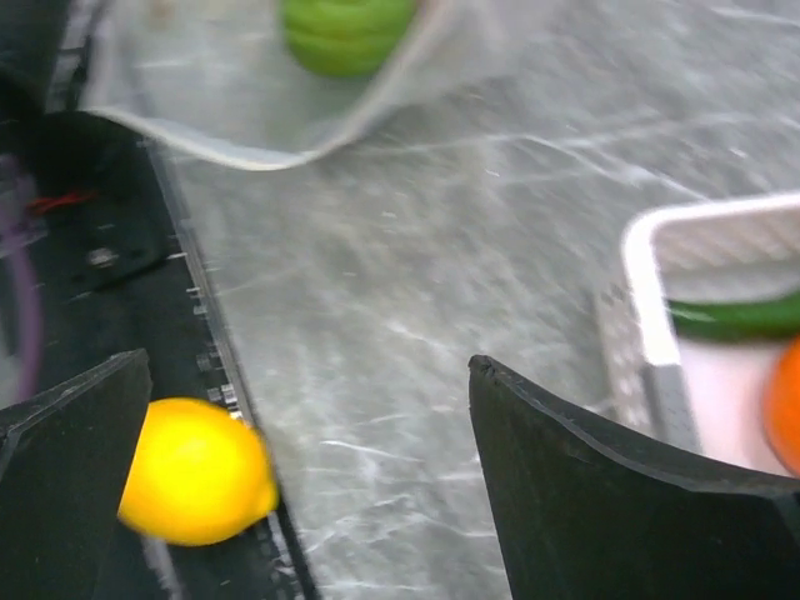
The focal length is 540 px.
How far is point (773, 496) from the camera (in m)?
0.047
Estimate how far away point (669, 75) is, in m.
0.336
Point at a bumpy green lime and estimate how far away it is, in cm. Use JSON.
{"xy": [344, 34], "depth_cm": 27.1}
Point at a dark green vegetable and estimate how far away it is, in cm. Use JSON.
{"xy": [770, 319], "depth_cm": 26.4}
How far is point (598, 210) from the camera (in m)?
0.318
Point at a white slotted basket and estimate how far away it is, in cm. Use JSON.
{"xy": [745, 249], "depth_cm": 26.1}
